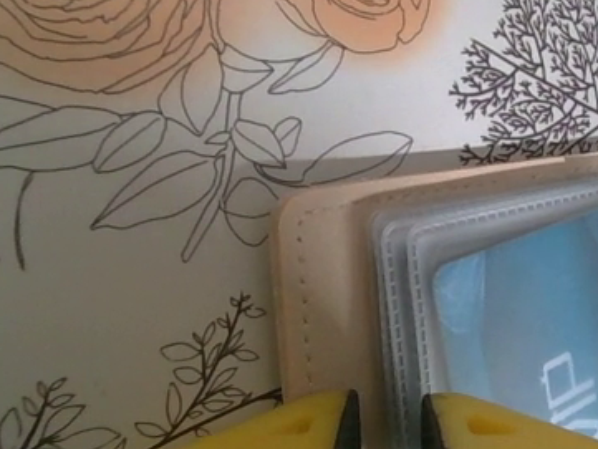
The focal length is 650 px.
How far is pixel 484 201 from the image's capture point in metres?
0.099

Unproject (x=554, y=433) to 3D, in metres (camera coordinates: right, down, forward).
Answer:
(0.029, 0.024, 0.073)

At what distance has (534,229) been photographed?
10.2 centimetres

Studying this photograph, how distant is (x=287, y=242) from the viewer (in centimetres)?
9.5

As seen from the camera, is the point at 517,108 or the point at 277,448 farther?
the point at 517,108

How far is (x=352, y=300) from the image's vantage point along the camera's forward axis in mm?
96

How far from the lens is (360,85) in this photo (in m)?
0.101

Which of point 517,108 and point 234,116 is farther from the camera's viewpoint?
point 517,108

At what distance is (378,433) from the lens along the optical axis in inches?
3.90

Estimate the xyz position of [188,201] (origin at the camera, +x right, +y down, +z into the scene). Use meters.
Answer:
(-0.015, -0.003, 0.092)

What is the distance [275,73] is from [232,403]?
1.91 inches

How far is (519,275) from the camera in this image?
10.0 centimetres

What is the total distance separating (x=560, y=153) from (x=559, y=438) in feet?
0.212

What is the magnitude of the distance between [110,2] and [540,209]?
0.072 metres

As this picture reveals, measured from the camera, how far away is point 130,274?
90 mm

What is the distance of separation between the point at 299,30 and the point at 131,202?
0.115 feet

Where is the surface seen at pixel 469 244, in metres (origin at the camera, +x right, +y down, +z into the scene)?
(0.026, 0.003, 0.097)

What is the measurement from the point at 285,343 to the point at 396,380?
0.017 meters

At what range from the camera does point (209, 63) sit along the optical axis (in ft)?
0.301

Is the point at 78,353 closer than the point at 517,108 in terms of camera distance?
Yes

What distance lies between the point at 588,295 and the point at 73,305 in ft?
0.265
